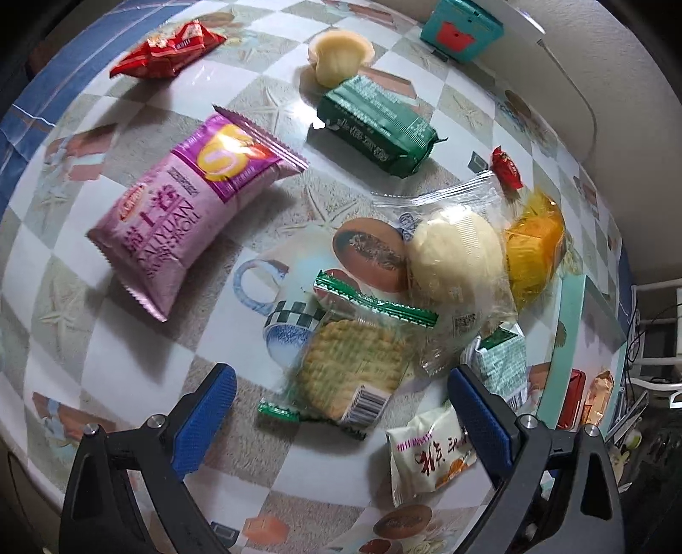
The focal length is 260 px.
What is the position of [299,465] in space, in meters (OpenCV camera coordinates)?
(-0.023, 0.099, 0.125)

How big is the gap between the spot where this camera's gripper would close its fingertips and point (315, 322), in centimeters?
2.3

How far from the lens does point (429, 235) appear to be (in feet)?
0.42

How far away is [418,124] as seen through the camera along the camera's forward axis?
5.40 inches

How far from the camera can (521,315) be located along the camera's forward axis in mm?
180

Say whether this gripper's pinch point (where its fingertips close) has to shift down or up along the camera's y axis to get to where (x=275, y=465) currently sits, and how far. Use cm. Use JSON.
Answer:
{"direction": "down", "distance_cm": 6.3}

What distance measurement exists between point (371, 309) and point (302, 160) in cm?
8.6

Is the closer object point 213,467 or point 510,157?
point 213,467

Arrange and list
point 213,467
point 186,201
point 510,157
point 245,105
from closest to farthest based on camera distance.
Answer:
point 186,201, point 213,467, point 245,105, point 510,157

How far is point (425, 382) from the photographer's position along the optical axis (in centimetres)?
15.0

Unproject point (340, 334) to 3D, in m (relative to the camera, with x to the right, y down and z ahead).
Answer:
(0.000, 0.018, 0.114)

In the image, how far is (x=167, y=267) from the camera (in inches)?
3.58

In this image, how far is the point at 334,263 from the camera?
0.14 m

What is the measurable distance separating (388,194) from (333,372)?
110 millimetres

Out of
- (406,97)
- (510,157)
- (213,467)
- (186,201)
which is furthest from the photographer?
(510,157)

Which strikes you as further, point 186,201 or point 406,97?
point 406,97

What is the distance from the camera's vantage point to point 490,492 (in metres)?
0.16

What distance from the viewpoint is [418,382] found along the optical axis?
0.15 meters

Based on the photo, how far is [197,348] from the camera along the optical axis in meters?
0.12

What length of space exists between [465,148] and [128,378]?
291mm

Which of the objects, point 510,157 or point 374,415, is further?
point 510,157

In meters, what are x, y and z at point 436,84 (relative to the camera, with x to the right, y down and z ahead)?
(0.094, -0.204, 0.182)

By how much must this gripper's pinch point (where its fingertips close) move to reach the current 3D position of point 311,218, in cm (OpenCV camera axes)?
(-1.5, -7.6, 0.9)

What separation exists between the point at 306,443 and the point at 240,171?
14.2 centimetres

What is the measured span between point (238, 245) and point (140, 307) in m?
0.07

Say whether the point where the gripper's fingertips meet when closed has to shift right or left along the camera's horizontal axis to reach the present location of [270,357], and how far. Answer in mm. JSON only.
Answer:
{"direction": "left", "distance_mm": 35}

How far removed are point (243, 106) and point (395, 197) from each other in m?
0.12
